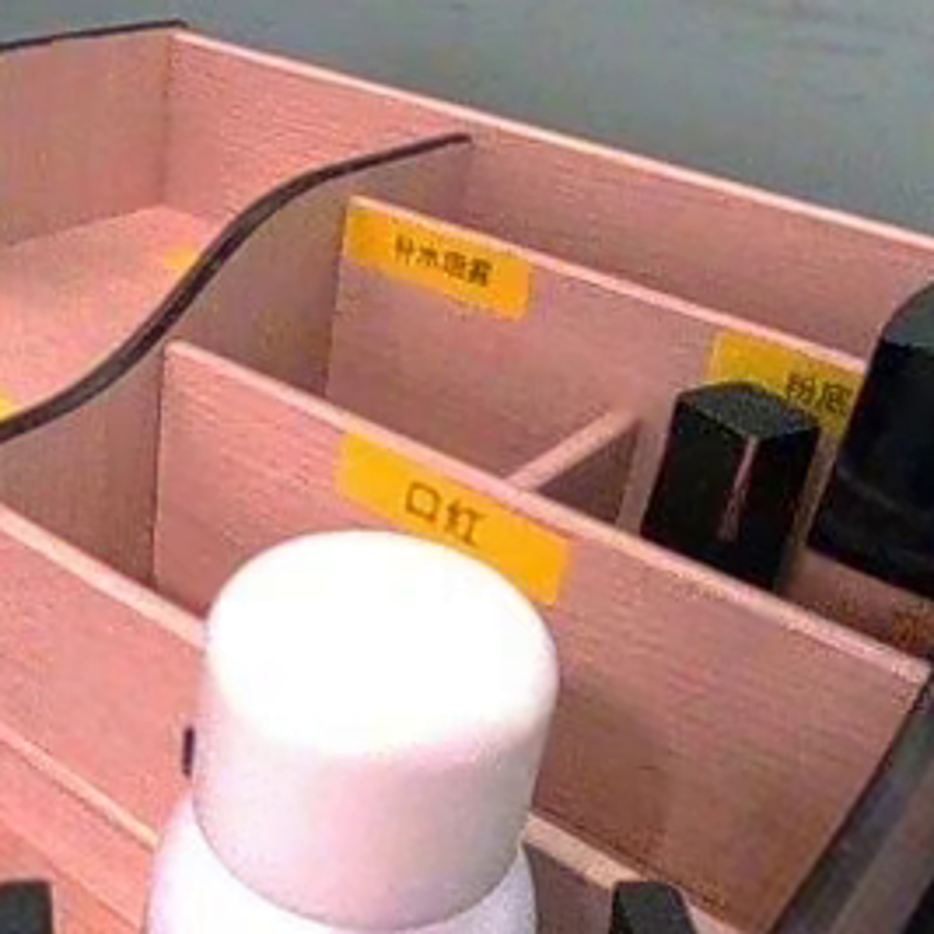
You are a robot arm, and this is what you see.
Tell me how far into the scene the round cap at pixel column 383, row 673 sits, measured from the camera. 129 millimetres.
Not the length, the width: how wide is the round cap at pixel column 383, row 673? 33 millimetres.
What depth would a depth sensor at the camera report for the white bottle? 132 millimetres.
